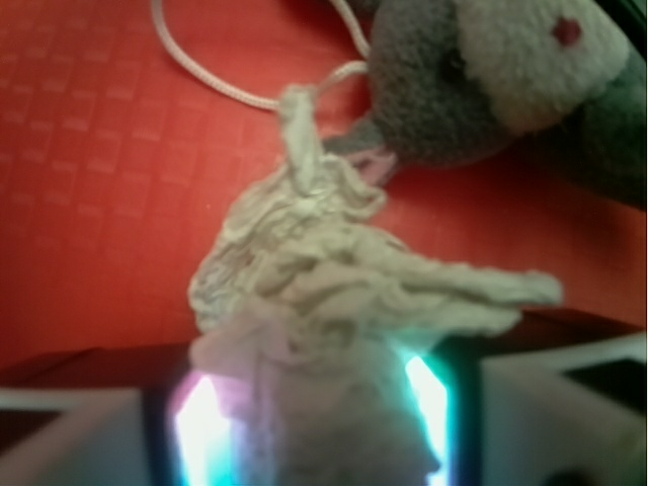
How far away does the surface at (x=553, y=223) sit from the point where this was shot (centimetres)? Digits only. 6.9
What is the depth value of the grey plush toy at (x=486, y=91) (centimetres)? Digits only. 4.1
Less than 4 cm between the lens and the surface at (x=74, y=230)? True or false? False
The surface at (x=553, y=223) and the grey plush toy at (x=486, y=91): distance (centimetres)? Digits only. 4.3
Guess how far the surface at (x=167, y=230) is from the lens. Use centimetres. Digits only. 6.6
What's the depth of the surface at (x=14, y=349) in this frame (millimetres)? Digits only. 63
